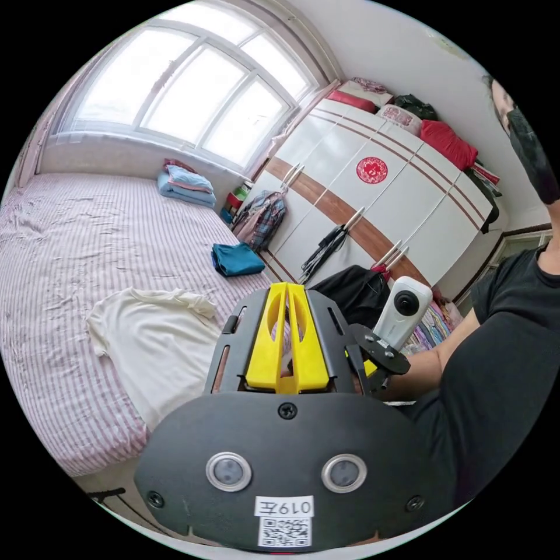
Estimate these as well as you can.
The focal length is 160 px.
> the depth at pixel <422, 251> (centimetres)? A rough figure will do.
approx. 155 cm
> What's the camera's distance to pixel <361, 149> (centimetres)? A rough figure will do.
approx. 168 cm
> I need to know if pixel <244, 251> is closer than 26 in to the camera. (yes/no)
no
